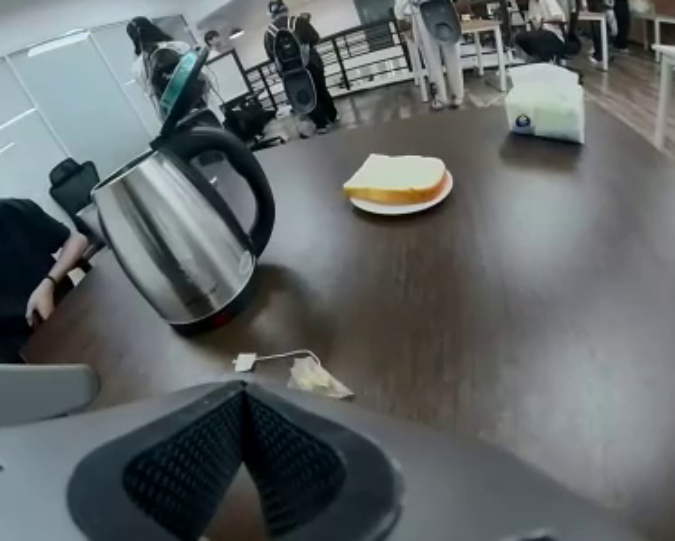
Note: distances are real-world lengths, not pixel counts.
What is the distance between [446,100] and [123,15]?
386.8 cm

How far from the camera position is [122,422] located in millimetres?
57

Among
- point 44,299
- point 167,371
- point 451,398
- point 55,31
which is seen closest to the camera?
point 451,398

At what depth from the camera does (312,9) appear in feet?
9.68

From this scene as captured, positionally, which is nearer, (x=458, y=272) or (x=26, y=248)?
(x=458, y=272)

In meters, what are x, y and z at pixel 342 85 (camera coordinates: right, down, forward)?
(0.219, -2.698, 3.652)

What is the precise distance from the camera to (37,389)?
2.87 inches

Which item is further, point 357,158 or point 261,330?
point 357,158

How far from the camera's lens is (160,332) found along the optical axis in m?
0.29

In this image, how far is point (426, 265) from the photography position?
11.38 inches

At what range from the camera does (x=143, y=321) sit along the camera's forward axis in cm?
31.0

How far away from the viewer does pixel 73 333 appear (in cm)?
31.6

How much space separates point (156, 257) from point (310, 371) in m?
0.18

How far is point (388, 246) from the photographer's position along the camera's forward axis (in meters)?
0.32

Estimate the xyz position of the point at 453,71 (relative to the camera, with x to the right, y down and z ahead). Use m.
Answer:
(1.227, -1.848, 2.331)

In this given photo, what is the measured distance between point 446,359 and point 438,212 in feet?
0.62

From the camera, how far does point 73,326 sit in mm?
329

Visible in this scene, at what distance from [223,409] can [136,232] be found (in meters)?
0.21

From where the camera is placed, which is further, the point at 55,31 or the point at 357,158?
the point at 55,31

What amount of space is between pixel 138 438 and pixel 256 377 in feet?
0.62

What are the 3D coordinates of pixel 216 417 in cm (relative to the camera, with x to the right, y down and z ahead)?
(-3.8, 5.1, 8.0)

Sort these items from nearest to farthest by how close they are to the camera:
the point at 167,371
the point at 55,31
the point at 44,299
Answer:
the point at 167,371 < the point at 44,299 < the point at 55,31

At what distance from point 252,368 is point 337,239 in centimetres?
18.5
